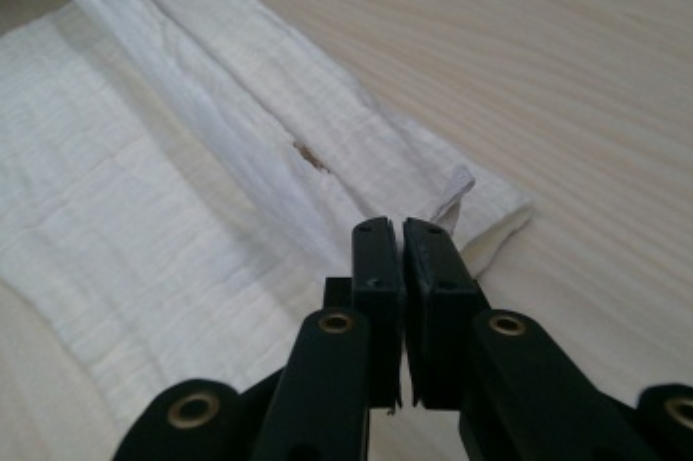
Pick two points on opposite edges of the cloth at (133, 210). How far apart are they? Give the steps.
Real size: about 17.7 cm
Edges: (11, 284), (353, 78)
Apparent size = sqrt((353 - 11)^2 + (284 - 78)^2) = 399 px
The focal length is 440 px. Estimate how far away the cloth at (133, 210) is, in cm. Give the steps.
Depth = focal length * real size / apparent size = 440 * 17.7 / 399 = 19.5 cm
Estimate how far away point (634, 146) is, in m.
0.19
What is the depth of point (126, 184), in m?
0.20
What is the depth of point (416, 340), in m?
0.08
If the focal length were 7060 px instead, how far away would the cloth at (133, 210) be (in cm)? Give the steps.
Depth = focal length * real size / apparent size = 7060 * 17.7 / 399 = 313.2 cm
